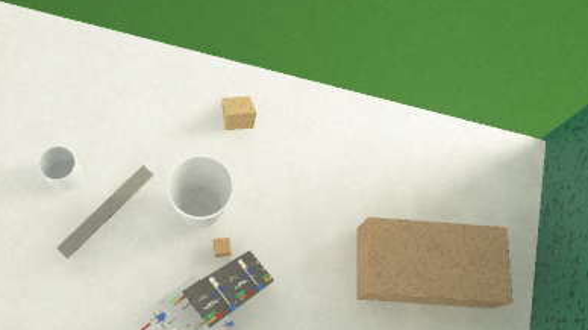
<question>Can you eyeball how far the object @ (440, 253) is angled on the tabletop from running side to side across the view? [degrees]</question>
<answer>2</answer>
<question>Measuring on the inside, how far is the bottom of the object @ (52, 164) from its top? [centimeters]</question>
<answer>5</answer>
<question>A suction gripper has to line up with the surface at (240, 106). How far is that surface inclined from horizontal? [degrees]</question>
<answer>47</answer>
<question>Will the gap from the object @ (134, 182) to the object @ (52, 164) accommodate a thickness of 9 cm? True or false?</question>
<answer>false</answer>
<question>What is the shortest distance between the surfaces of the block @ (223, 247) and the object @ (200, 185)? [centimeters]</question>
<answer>2</answer>
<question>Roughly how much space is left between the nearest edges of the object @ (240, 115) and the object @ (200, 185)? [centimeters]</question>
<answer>9</answer>
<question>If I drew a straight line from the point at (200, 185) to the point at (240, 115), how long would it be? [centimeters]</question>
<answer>12</answer>
